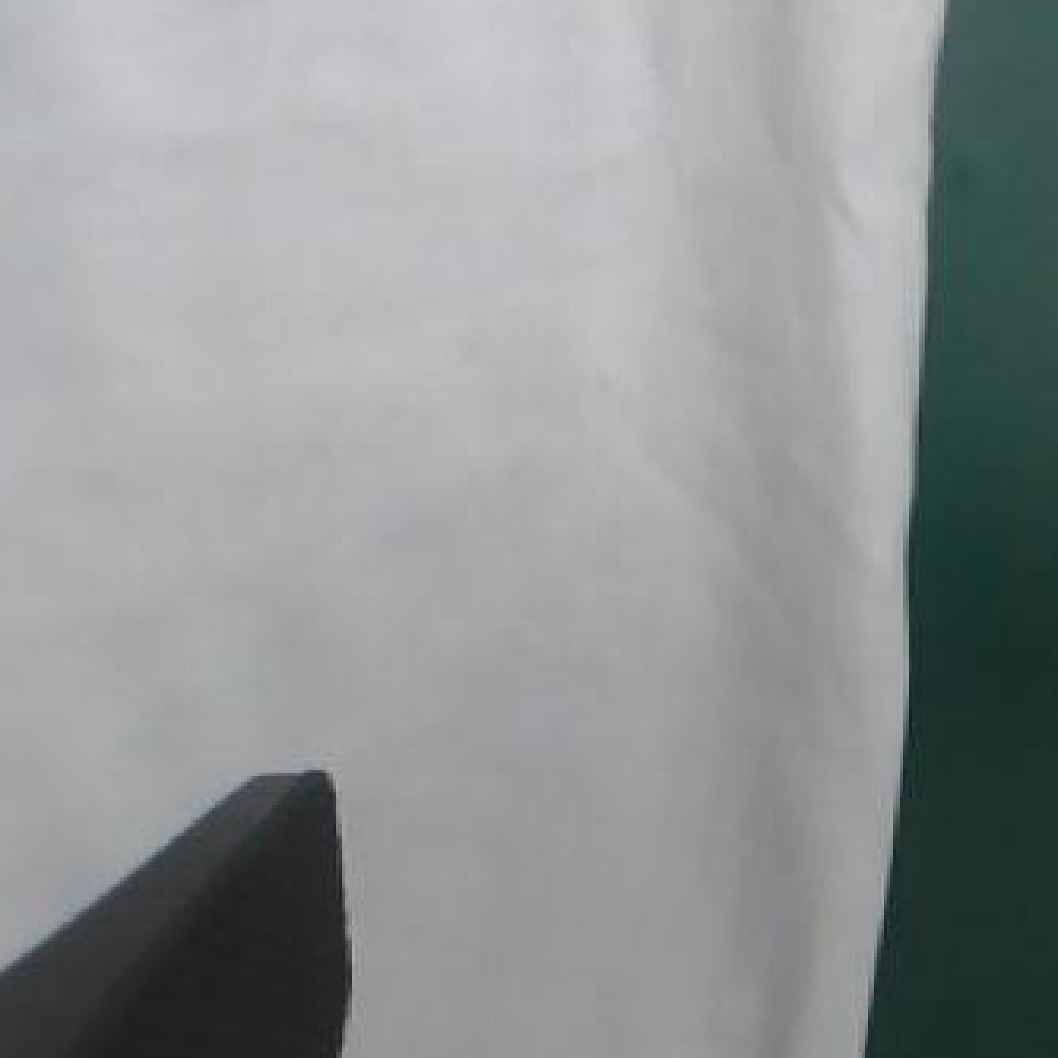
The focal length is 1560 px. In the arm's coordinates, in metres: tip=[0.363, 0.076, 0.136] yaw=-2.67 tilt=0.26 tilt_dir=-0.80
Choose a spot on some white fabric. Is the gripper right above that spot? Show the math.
White fabric: at (318, 242)
Spot straight below the gripper: (769, 685)
Gap right in the picture ≈ -0.050 m
Gap up in the picture ≈ 0.050 m
Picture right, in the arm's axes = (cos(yaw), sin(yaw)) = (cos(-2.67), sin(-2.67)) = (-0.891, -0.454)
Picture up, in the arm's axes = (-sin(yaw), cos(yaw)) = (0.454, -0.891)
Move = gap right × picture right + gap up × picture up = -0.050 × (-0.891, -0.454) + 0.050 × (0.454, -0.891) = (0.067, -0.022) m
New position = tip + move = (0.363, 0.076) + (0.067, -0.022) = (0.430, 0.054) m
Distance to move = √(0.067² + (-0.022)²) = 0.071 m
Lined up (within 0.02 m)? 0.071 ≥ 0.02, so no
